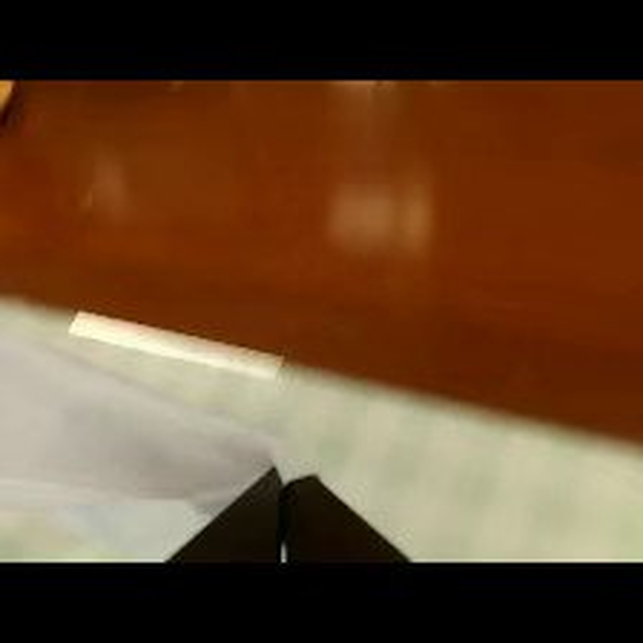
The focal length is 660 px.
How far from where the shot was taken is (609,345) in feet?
1.930

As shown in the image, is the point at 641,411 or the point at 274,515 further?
the point at 641,411

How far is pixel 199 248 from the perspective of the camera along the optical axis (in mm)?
715

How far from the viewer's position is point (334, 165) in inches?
27.60

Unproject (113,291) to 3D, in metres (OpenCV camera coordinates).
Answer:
(-0.185, -0.074, 0.733)

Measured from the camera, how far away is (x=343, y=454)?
26.51 inches

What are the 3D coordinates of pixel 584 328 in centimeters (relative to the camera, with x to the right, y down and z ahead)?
(27.5, -2.6, 59.5)

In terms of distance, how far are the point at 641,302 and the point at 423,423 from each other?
22.2 centimetres

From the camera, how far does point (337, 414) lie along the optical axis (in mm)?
681

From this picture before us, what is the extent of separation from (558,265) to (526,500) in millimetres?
222

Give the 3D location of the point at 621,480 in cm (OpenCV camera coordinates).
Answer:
(31.4, 11.4, 60.7)

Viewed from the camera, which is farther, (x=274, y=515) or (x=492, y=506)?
(x=492, y=506)

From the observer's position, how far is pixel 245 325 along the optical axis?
69.1cm

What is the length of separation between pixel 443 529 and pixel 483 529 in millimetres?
37

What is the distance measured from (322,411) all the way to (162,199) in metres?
0.297

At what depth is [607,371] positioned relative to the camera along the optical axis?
58.8cm

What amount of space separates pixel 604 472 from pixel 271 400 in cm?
32.6

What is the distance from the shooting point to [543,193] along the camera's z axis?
2.073 ft

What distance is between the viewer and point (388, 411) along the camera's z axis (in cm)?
66.6

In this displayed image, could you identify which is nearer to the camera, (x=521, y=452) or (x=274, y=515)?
(x=274, y=515)

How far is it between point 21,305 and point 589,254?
60.3cm
